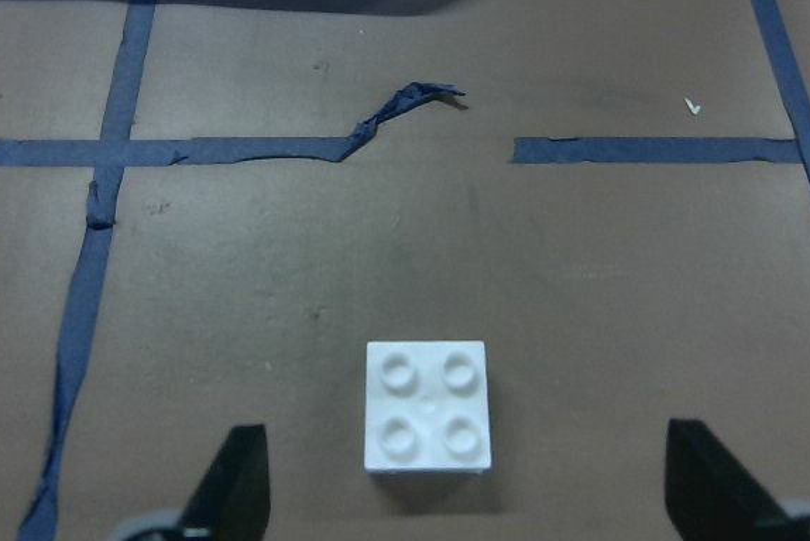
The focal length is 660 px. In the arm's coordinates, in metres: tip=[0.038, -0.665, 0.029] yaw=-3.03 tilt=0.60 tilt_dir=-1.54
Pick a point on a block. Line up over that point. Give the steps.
Block: pixel (426, 386)
Spot straight below the gripper: (460, 442)
Gap right in the image ≈ -0.008 m
Gap up in the image ≈ 0.015 m
Image right, in the arm's axes = (cos(yaw), sin(yaw)) = (cos(-3.03), sin(-3.03)) = (-0.994, -0.111)
Image up, in the arm's axes = (-sin(yaw), cos(yaw)) = (0.111, -0.994)
Move = gap right · image right + gap up · image up = -0.008 · (-0.994, -0.111) + 0.015 · (0.111, -0.994) = (0.010, -0.014) m
Goal = tip + move = (0.038, -0.665) + (0.010, -0.014) = (0.048, -0.679) m
Length of the move = √(0.010² + (-0.014)²) = 0.017 m
Lined up before moving (within 0.02 m)? 0.017 < 0.02, so yes
